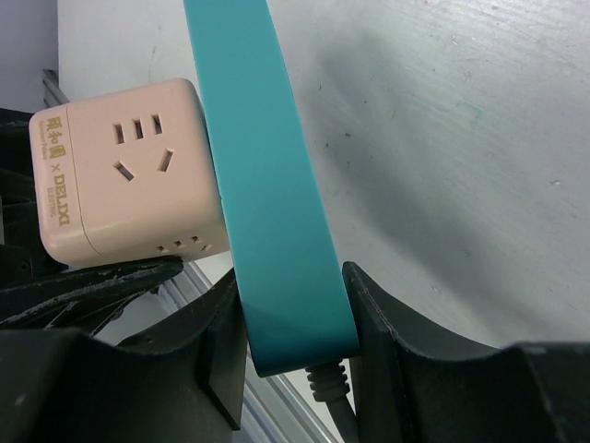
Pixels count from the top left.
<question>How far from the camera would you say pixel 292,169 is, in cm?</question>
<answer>About 11.5 cm from the camera.</answer>
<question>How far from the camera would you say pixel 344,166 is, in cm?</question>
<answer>20.7 cm, roughly.</answer>
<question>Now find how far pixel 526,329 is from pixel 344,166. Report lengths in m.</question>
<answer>Around 0.120 m, point to point.</answer>
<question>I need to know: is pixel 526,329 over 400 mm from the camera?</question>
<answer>nope</answer>
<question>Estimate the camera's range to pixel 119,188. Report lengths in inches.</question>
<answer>4.6 in from the camera.</answer>
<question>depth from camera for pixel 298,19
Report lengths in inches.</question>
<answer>Its depth is about 8.2 in.</answer>
